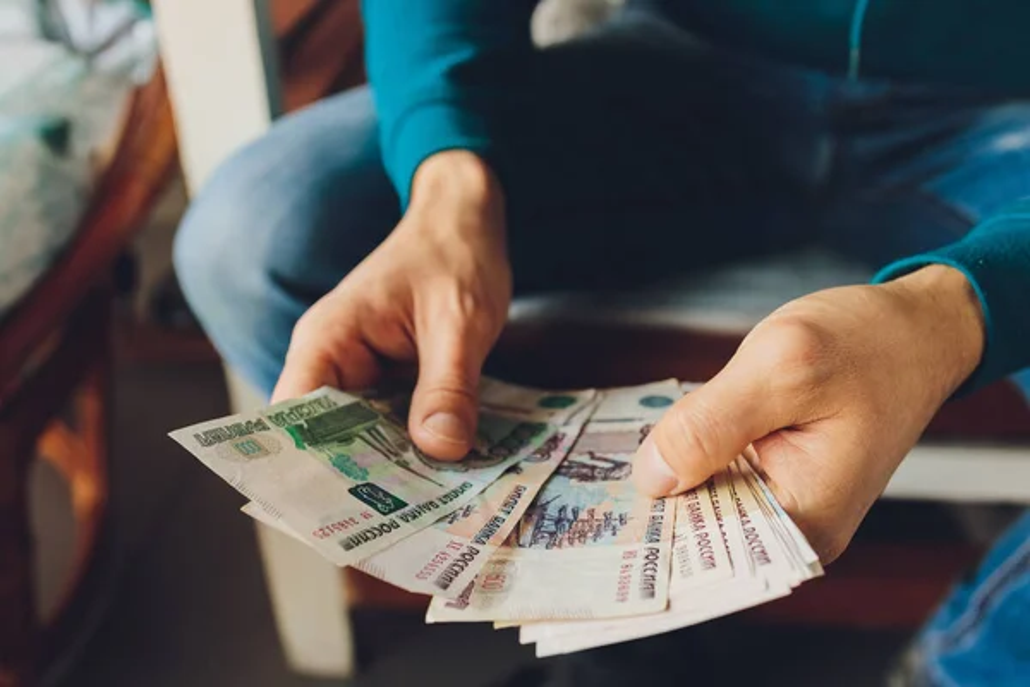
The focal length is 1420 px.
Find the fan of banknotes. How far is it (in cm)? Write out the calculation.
Location: (515, 509)
Edge pixels: (175, 437), (819, 571)
Apparent span = √((819 - 175)² + (571 - 437)²) = 658 px
True span ≈ 23.5 cm
Depth = focal length · true span / apparent span = 1420 · 23.5 / 658 = 50.7 cm
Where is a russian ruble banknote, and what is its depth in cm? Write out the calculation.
Location: (369, 462)
Edge pixels: (212, 469), (593, 401)
Apparent span = √((593 - 212)² + (469 - 401)²) = 387 px
True span ≈ 14.4 cm
Depth = focal length · true span / apparent span = 1420 · 14.4 / 387 = 52.8 cm
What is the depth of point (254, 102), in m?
0.681
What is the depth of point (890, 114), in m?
0.677
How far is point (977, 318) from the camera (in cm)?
51.7
